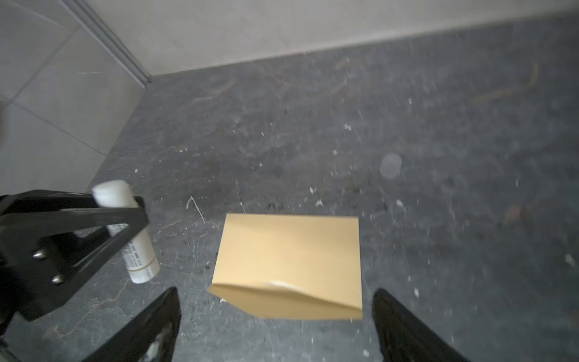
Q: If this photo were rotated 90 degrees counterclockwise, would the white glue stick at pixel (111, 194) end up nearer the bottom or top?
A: bottom
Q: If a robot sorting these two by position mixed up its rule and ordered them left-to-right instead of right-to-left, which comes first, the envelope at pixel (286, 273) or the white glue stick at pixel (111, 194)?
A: the white glue stick
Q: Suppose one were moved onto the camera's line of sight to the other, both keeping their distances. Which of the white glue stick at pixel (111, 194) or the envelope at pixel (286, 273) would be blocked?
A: the envelope
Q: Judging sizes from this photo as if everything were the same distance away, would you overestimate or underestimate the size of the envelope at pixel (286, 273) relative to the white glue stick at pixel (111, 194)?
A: underestimate
